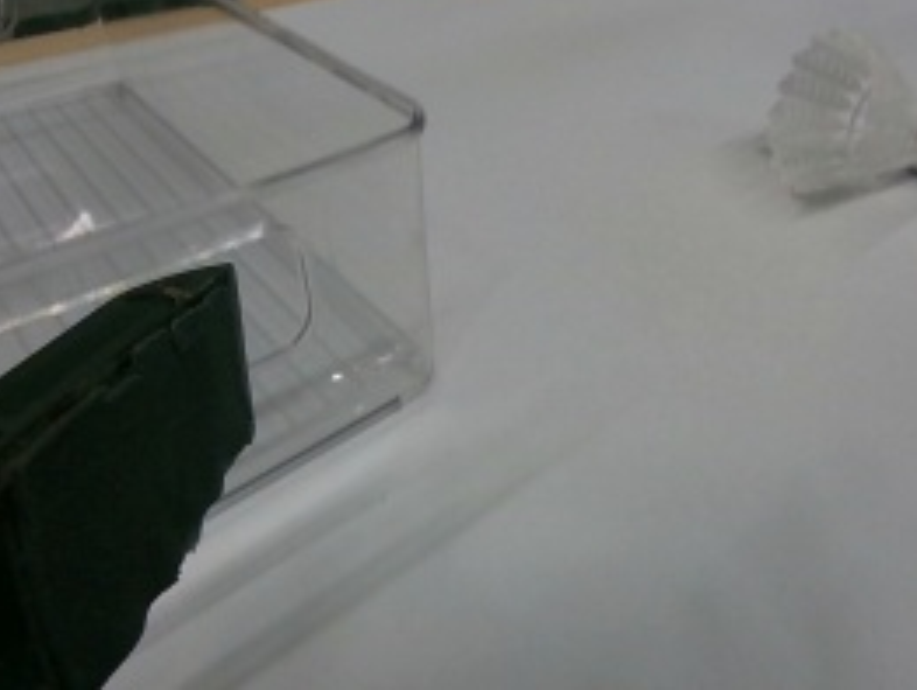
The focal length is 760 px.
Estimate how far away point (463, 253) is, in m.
0.257
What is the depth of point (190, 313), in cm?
7.9
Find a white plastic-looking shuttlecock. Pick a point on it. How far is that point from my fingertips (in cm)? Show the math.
Where the fingertips would meet: at (614, 320), depth ≈ 11.4 cm
White plastic-looking shuttlecock: at (855, 131), depth ≈ 27.7 cm
Forward = object depth - fingertip depth = 27.7 - 11.4 = 16.3 cm
Right of the fingertips ≈ 10.2 cm
Down from the fingertips ≈ -5.8 cm
Total distance = √(forward² + right² + down²) = √(16.3² + 10.2² + (-5.8)²) = 20.1 cm
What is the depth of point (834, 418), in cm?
20.5
